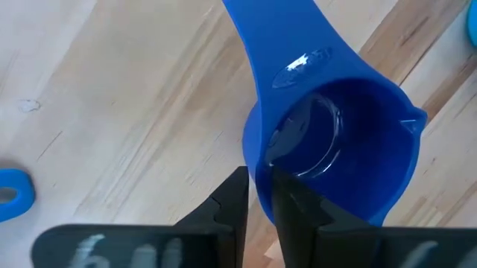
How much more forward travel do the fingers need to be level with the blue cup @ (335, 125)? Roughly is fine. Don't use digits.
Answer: Fifty-seven millimetres
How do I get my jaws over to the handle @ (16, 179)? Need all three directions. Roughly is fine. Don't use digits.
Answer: Left by one hundred thirty-three millimetres, down by twelve millimetres, forward by eighteen millimetres
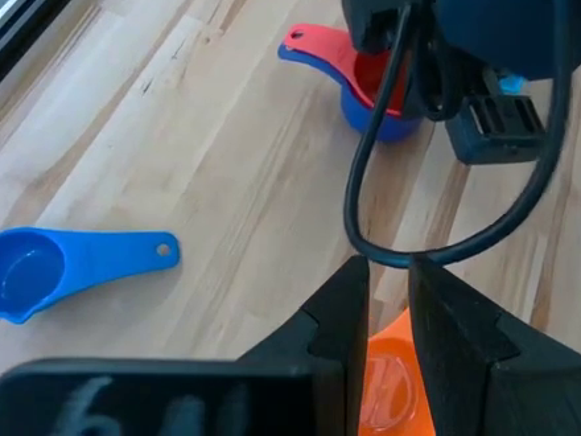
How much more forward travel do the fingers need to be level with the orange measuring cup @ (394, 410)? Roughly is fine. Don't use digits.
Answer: One hundred fifty-two millimetres
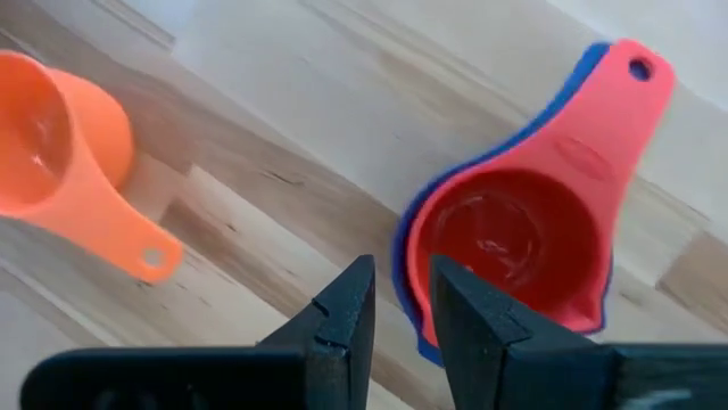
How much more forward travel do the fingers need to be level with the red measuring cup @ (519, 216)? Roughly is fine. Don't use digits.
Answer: Seventy-two millimetres
